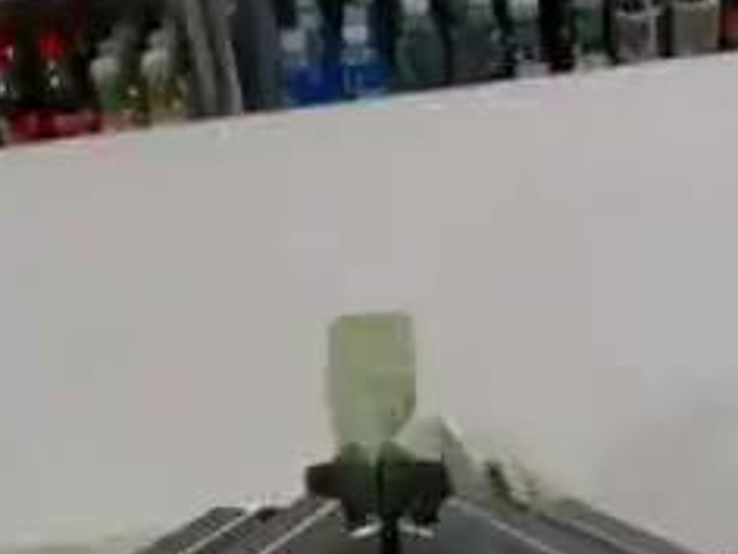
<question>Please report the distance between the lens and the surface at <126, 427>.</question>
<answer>40.3 centimetres</answer>
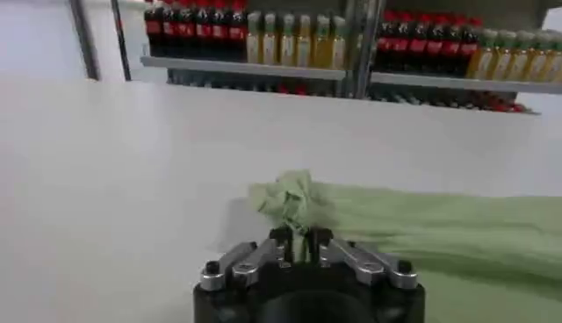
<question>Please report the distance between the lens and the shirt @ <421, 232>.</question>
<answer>22.7 centimetres</answer>
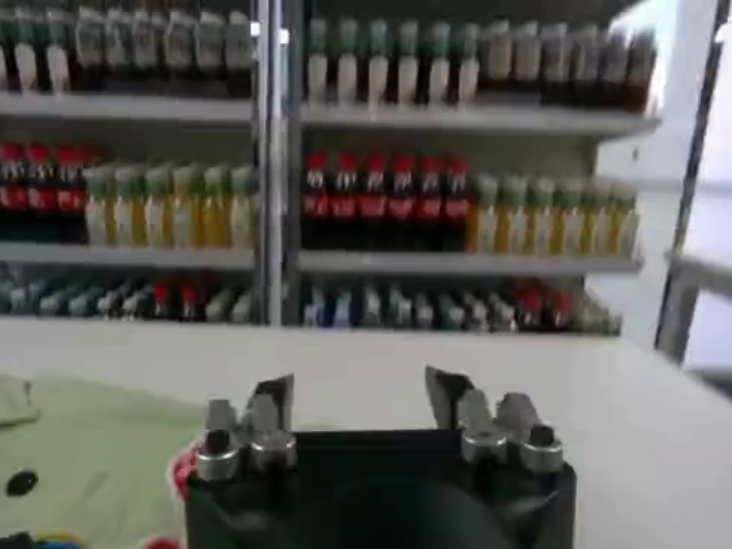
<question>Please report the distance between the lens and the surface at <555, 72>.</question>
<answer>84.2 centimetres</answer>
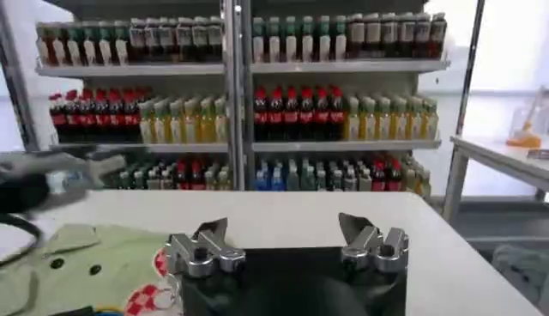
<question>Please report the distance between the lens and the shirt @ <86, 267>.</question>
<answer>39.9 centimetres</answer>
